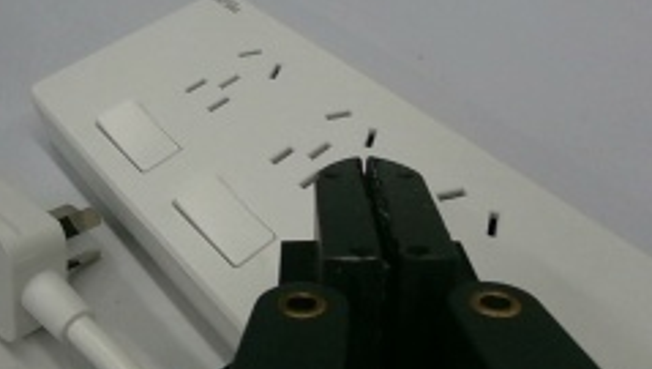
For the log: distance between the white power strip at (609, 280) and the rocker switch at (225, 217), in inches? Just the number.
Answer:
3.8
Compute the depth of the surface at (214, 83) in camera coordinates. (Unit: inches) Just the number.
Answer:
7.7
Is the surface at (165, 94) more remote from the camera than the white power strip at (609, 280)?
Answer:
yes
